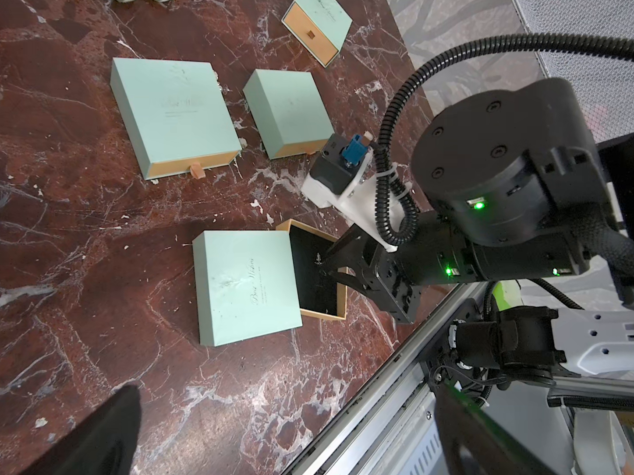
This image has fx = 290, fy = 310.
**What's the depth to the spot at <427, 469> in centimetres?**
40.6 cm

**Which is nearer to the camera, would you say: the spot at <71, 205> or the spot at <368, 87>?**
the spot at <71, 205>

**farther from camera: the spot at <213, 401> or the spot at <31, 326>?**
the spot at <213, 401>

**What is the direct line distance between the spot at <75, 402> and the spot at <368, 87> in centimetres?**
57.0 cm

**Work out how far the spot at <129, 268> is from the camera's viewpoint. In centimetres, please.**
23.6 cm

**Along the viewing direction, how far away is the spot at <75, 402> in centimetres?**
19.6 cm

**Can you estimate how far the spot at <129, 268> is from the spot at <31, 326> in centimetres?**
7.3 cm

